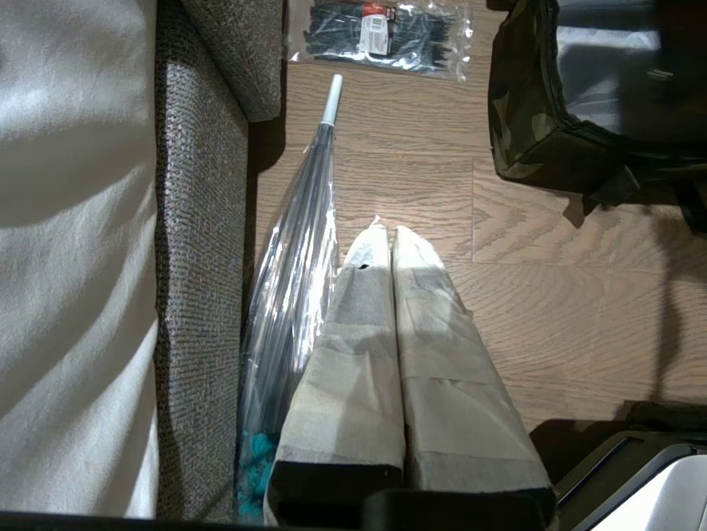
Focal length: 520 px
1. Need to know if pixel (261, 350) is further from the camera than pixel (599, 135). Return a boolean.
True
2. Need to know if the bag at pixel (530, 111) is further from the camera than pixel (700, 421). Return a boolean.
False
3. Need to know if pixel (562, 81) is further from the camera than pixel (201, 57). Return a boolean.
True
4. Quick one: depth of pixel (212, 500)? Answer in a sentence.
Seen from the camera, pixel (212, 500) lies at a depth of 0.40 m.
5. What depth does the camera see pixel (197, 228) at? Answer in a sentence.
From where the picture was taken, pixel (197, 228) is about 0.35 m away.
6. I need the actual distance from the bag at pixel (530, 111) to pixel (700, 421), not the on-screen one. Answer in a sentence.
As the crow flies, the bag at pixel (530, 111) to pixel (700, 421) is 0.42 m.
